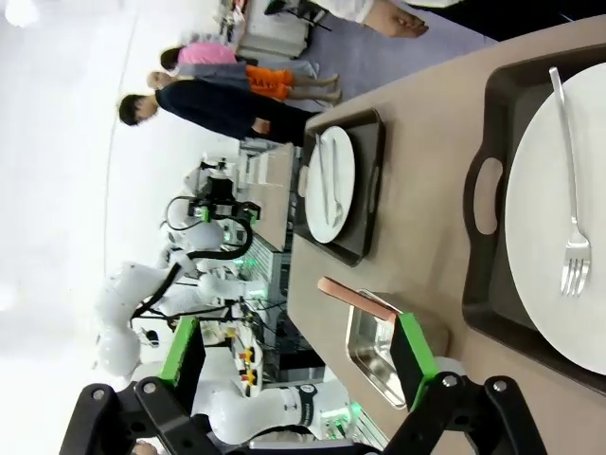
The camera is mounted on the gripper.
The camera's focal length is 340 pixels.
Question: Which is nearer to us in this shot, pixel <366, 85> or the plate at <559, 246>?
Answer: plate at <559, 246>

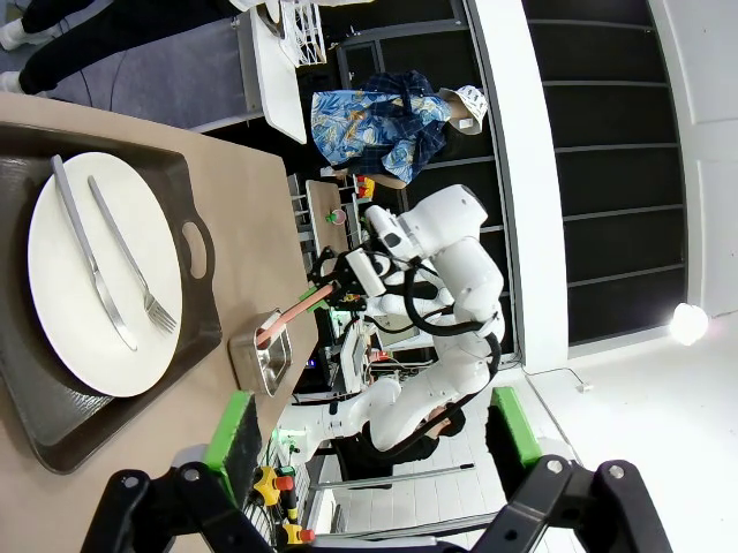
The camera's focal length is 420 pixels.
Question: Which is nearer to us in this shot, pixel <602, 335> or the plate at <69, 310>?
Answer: plate at <69, 310>

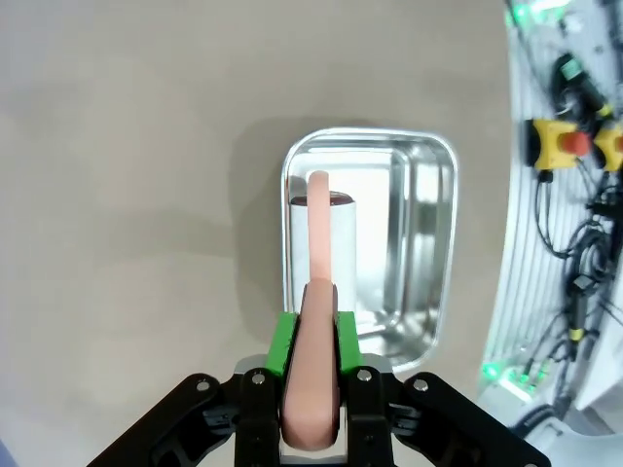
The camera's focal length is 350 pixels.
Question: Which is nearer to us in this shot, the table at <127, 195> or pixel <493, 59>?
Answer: table at <127, 195>

